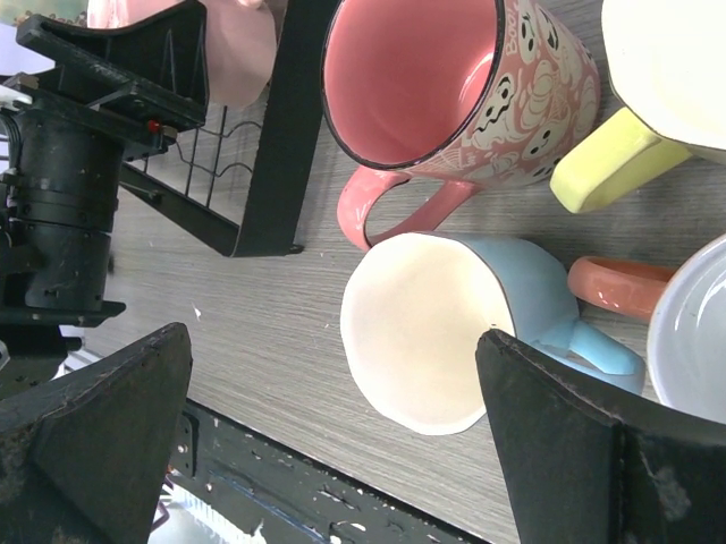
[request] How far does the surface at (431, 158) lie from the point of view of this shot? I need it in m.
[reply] About 0.184 metres
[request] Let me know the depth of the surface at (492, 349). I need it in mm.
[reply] About 136 millimetres
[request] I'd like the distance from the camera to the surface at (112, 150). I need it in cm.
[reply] About 28.2 centimetres
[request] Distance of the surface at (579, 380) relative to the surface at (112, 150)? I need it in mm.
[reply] About 280 millimetres
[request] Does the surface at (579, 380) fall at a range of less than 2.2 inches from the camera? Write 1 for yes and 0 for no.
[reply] 0
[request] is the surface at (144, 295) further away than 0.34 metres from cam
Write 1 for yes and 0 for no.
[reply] 1
